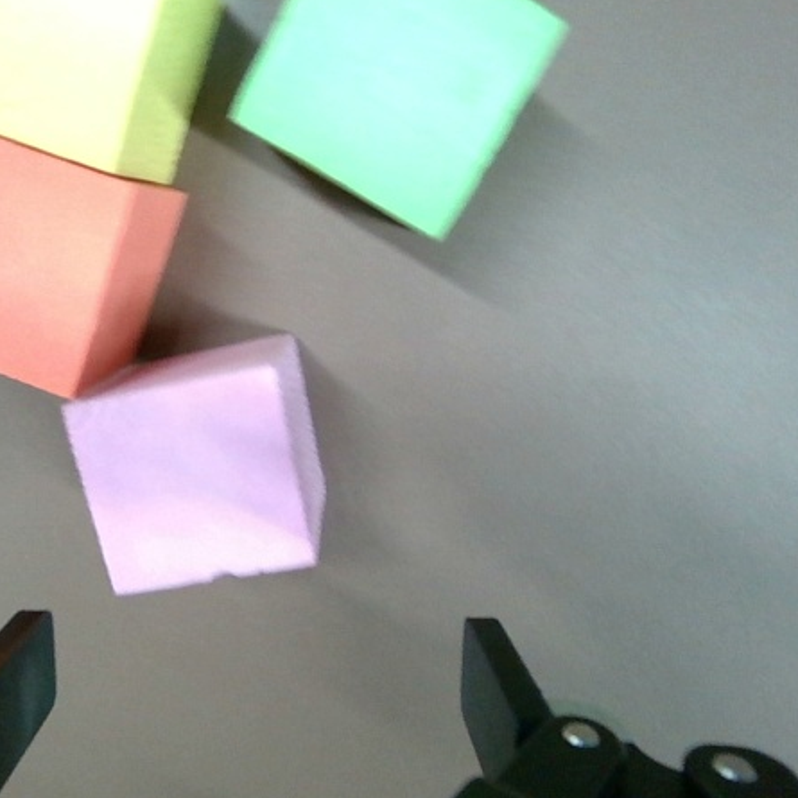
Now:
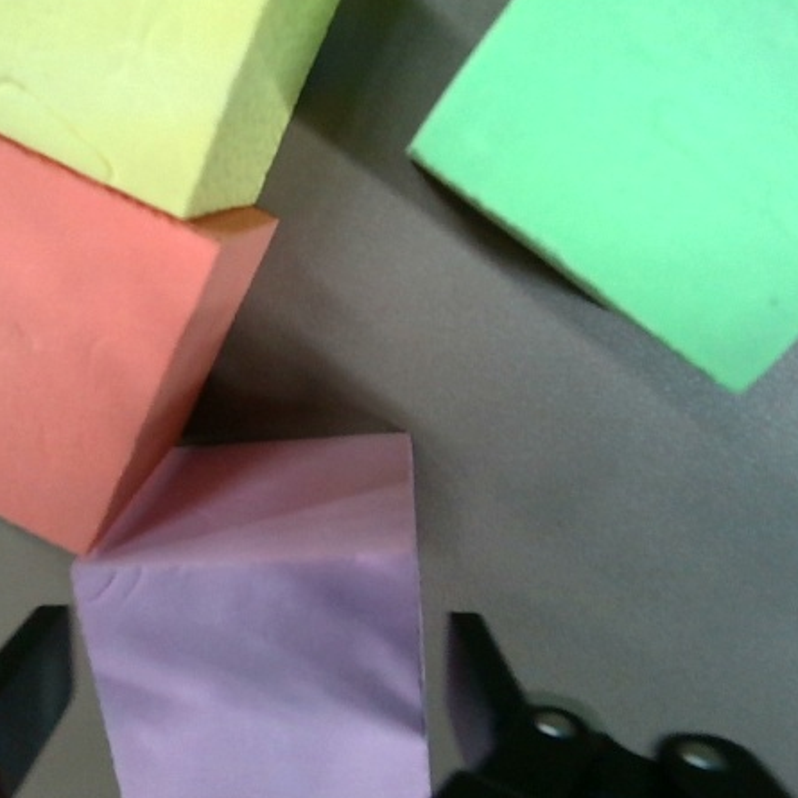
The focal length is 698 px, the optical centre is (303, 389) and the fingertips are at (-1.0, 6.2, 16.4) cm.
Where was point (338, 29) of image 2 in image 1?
[215, 70]
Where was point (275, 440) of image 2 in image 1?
[203, 349]
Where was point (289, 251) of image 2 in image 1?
[204, 223]
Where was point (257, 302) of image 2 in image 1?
[189, 260]
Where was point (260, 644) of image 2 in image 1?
[186, 447]
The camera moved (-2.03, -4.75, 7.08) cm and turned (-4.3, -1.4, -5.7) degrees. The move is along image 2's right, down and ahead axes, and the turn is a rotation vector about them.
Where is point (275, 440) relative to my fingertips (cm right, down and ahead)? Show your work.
Same point in image 1: (203, 349)
Lens distortion: small
Corrected for the turn = (203, 349) rotated by (4.3, 1.4, 5.7) degrees = (227, 287)
Disparity in y = 287 - 440 = -153 px
Pixels from centre = 287 - 389 = -102 px
Depth = (focal length · move down - pixels from centre · move ahead) / disparity = (698 · (-4.75) - (-102) · 7.08) / (-153) = (-3315.5 - (-722.16)) / (-153) = -2593.34 / (-153) = 16.9 cm
Right of the camera = (x - centre x) · depth / focal length = (275 - 303) · 16.9 / 698 = -0.7 cm
Down from the camera = (y - centre y) · depth / focal length = (440 - 389) · 16.9 / 698 = 1.2 cm
Offset = (right, down, depth) - fingertips = (-0.7, 1.2, 16.9) - (-1.0, 6.2, 16.4) = (0.3, -5.0, 0.5) cm
Is that point where the fingertips would close? no
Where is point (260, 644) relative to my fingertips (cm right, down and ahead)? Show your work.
Same point in image 1: (186, 447)
Lens distortion: small
Corrected for the turn = (186, 447) rotated by (4.3, 1.4, 5.7) degrees = (201, 383)
Disparity in y = 383 - 644 = -261 px
Pixels from centre = 383 - 389 = -6 px
Depth = (focal length · move down - pixels from centre · move ahead) / disparity = (698 · (-4.75) - (-6) · 7.08) / (-261) = (-3315.5 - (-42.48)) / (-261) = -3273.02 / (-261) = 12.5 cm
Right of the camera = (x - centre x) · depth / focal length = (260 - 303) · 12.5 / 698 = -0.8 cm
Down from the camera = (y - centre y) · depth / focal length = (644 - 389) · 12.5 / 698 = 4.6 cm
Offset = (right, down, depth) - fingertips = (-0.8, 4.6, 12.5) - (-1.0, 6.2, 16.4) = (0.2, -1.6, -3.9) cm
Is that point where the fingertips would close? no
